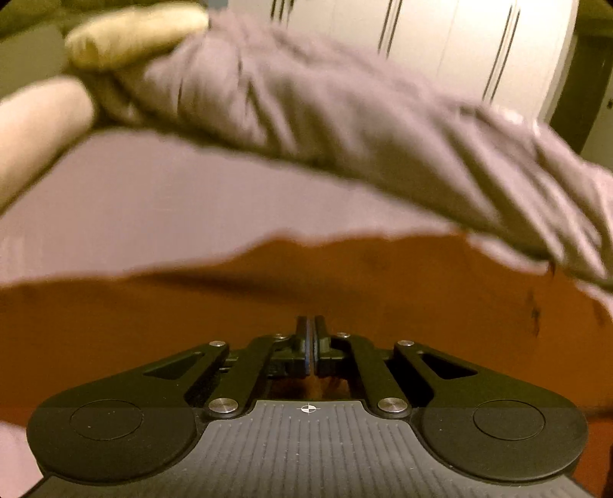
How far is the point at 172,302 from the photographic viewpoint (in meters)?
0.194

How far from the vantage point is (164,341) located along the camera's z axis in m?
0.169

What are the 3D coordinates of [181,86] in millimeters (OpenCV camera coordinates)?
(-192, -253, 346)

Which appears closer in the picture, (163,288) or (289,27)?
(163,288)

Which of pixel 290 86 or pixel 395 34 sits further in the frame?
pixel 395 34

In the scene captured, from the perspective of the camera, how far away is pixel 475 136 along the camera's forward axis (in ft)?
1.070

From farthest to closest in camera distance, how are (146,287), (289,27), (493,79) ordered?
(493,79) > (289,27) > (146,287)

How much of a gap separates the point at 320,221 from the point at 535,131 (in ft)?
1.328

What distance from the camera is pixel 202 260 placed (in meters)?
0.241

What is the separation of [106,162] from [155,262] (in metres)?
0.232

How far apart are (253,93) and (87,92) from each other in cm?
32.5

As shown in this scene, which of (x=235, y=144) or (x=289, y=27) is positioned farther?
(x=289, y=27)

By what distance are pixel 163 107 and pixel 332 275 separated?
385 millimetres

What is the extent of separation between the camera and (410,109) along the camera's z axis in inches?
13.06

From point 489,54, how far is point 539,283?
195.4cm

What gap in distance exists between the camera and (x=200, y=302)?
0.199m

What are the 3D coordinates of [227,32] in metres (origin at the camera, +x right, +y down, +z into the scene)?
(-0.190, -0.520, 0.503)

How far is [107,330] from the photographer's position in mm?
164

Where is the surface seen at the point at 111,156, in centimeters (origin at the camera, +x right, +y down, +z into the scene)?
(-29.8, -14.8, 33.9)

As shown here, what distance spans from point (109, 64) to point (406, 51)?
187.6cm

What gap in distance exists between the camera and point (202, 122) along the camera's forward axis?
1.223 feet

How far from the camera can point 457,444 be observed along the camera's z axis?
1.71 inches

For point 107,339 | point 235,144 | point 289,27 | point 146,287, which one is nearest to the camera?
point 107,339
